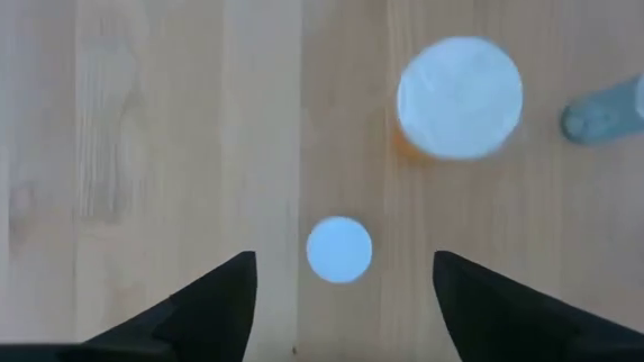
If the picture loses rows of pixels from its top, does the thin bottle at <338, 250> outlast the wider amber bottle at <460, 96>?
yes
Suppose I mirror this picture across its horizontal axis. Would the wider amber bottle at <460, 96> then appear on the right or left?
right
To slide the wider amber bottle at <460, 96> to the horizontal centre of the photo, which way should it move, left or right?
left
